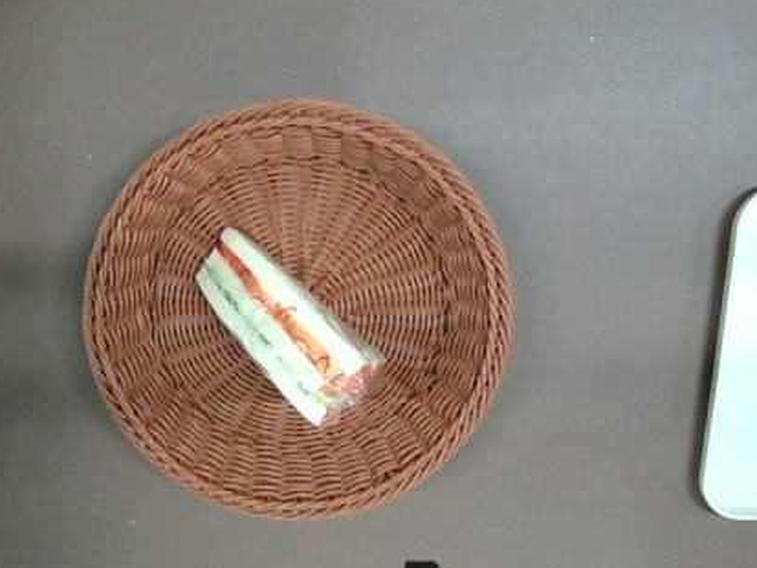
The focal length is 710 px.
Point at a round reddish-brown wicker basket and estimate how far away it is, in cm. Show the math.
Pixel: (343, 195)
Edges: (85, 309), (510, 309)
Apparent size = 510 − 85 = 425 px
True size ≈ 29.1 cm
Depth = focal length × true size / apparent size = 710 × 29.1 / 425 = 48.6 cm
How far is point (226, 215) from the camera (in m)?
0.515
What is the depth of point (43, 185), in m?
0.525
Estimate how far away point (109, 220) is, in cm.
47.6
